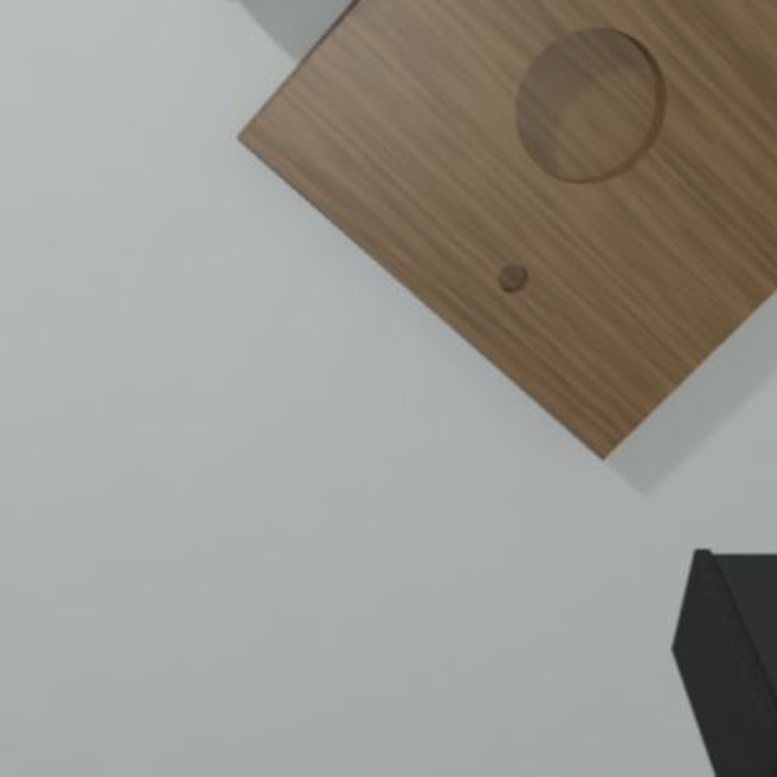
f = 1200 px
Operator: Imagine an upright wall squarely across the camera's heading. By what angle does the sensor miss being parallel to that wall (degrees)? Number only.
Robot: 70
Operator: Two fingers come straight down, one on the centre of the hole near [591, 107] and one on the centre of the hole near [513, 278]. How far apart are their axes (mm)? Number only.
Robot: 44
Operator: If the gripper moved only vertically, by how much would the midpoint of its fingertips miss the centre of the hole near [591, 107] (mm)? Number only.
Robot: 82
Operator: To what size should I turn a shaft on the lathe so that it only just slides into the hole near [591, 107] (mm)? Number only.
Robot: 36
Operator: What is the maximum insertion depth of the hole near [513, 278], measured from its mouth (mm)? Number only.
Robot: 4
